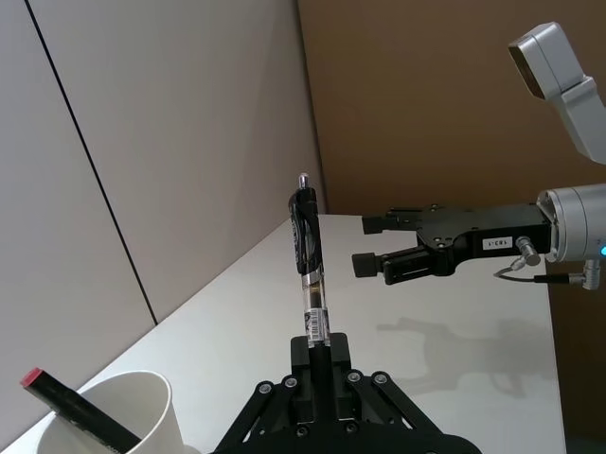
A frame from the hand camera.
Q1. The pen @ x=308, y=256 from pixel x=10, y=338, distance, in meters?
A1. 0.399

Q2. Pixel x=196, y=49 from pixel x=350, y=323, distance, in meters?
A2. 0.494

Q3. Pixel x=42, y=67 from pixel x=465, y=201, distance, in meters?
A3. 0.775

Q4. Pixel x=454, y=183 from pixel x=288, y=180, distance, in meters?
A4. 0.373

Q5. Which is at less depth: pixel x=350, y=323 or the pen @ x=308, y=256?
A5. pen @ x=308, y=256

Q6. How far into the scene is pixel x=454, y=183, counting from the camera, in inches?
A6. 32.1

